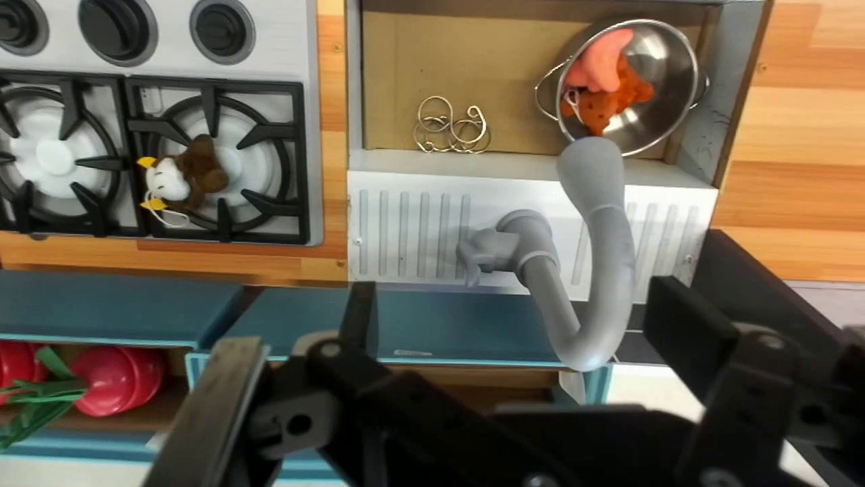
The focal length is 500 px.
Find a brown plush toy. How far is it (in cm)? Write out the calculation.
Pixel: (184, 176)
Edges: (147, 192), (219, 164)
Apparent span = sqrt((219 - 147)^2 + (192 - 164)^2) = 77 px
True span: about 5.7 cm
Distance = focal length * true span / apparent span = 500 * 5.7 / 77 = 37.0 cm
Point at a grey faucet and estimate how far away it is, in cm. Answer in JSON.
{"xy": [511, 247], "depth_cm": 39.1}
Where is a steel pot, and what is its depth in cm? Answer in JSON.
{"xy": [662, 58], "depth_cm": 43.2}
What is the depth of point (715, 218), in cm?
43.2
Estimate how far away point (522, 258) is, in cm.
37.5
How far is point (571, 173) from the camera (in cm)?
28.3
